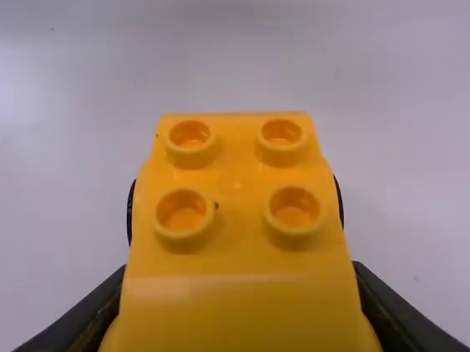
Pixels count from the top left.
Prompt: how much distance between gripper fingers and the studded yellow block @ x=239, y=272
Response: roughly 3.8 centimeters

